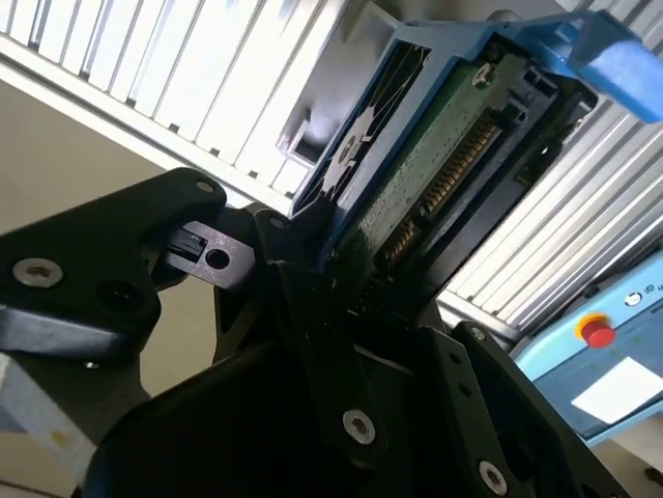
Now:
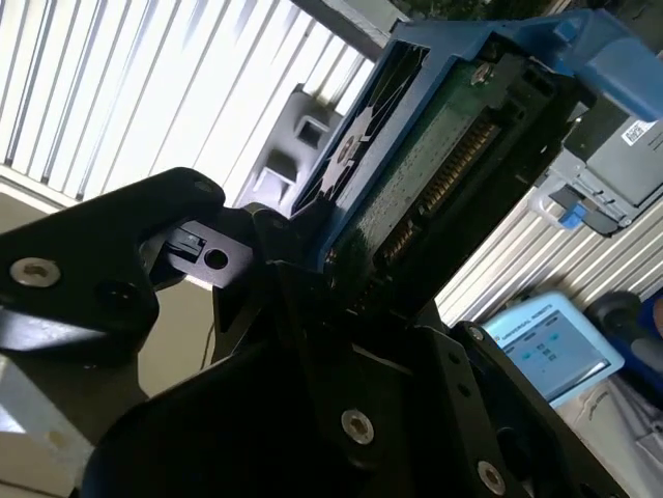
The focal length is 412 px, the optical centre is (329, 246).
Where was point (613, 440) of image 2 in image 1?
out of view
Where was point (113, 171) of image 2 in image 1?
[132, 32]
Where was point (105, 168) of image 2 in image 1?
[120, 27]
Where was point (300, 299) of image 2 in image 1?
on the gripper
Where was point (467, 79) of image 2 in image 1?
on the gripper
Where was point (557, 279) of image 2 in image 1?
out of view
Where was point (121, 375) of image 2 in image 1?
on the gripper
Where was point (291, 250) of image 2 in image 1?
on the gripper
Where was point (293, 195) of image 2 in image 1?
hidden
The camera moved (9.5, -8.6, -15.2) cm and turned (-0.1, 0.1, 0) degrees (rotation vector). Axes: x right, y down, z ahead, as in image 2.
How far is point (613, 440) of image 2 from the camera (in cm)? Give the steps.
Same point in image 1: out of view, so can't triangulate
Estimated depth ≈ 83.5 cm
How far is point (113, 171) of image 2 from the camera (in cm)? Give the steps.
Same point in image 1: (132, 32)
Lens distortion: small
Without the rotation = (132, 32) rotated by (0.1, -0.1, 0) degrees = (131, 31)
Parallax in y = 31 - 171 = -140 px
Pixels from centre = 31 - 246 = -215 px
Depth = (focal length * move down - pixels from centre * move ahead) / parallax = (412 * (-8.6) - (-215) * (-15.2)) / (-140) = (-3543.2 - 3268) / (-140) = -6811.2 / (-140) = 48.7 cm
